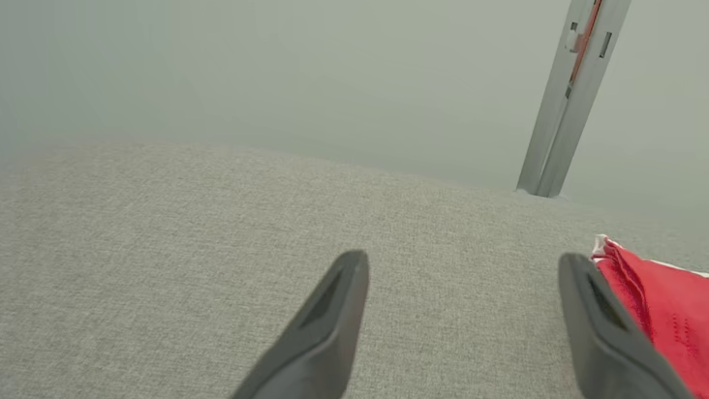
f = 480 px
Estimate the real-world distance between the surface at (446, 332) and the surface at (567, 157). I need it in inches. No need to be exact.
It comes to 22 inches.

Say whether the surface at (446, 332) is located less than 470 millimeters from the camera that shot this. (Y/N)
Y

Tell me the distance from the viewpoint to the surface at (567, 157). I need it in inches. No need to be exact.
About 28 inches from the camera.

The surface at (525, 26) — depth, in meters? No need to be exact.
It's roughly 0.64 meters from the lens.

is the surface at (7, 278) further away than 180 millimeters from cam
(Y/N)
Y

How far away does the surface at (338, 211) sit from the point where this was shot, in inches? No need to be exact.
Roughly 14 inches from the viewpoint.

